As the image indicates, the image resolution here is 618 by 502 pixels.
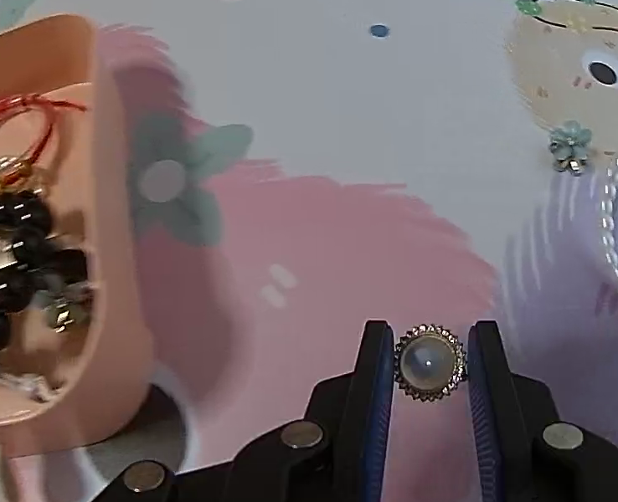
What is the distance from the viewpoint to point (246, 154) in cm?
22.0

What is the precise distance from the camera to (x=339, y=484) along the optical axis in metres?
0.075

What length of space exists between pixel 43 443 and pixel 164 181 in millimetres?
118

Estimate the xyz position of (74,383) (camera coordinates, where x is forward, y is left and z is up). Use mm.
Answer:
(129, 66, -37)

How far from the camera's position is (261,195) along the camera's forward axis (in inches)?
8.32

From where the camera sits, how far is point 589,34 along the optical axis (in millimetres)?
258

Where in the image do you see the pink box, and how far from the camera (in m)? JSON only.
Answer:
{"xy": [116, 177], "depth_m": 0.195}

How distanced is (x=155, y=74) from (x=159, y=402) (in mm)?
159

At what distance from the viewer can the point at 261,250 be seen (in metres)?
0.201

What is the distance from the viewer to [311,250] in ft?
0.656

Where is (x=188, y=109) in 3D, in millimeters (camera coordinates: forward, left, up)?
(233, 59, 65)

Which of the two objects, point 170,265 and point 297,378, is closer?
point 297,378

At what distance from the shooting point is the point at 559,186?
21.0 cm

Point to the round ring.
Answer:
[430, 363]

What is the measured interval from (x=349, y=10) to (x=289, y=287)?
0.163m

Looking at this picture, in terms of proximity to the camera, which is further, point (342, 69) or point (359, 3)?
point (359, 3)

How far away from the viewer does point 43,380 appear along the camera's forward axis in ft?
0.528

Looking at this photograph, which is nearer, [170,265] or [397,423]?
[397,423]

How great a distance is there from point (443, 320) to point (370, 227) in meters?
0.047
